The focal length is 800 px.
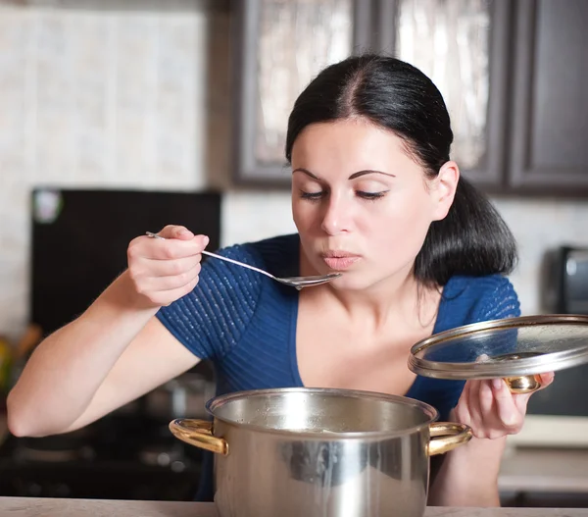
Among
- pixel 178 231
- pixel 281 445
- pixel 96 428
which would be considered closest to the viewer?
pixel 281 445

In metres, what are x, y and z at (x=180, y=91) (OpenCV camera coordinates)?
(-0.35, -0.52, 2.49)

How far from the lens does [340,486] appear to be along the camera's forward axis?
0.69 m

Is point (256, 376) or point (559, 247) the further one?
point (559, 247)

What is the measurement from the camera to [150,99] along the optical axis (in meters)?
2.49

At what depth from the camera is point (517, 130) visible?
2242 mm

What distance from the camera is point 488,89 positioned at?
2.23m

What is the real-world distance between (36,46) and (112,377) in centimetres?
163

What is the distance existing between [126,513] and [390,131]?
0.59m

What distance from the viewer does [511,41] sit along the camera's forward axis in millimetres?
2223

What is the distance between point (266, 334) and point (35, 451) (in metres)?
1.07

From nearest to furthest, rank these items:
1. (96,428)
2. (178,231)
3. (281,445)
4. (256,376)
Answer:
(281,445) < (178,231) < (256,376) < (96,428)

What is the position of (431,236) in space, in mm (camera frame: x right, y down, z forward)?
(223, -35, 1304)

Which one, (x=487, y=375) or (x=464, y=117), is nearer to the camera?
(x=487, y=375)

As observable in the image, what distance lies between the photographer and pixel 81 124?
249cm

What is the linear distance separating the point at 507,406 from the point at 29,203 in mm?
1932

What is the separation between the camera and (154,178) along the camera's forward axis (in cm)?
251

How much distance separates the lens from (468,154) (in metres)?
2.25

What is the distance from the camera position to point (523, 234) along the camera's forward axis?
2.52 m

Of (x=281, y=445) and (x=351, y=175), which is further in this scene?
(x=351, y=175)

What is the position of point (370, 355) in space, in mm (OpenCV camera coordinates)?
(122, 154, 1277)

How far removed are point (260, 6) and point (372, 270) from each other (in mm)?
1317

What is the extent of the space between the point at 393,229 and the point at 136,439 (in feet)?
4.39
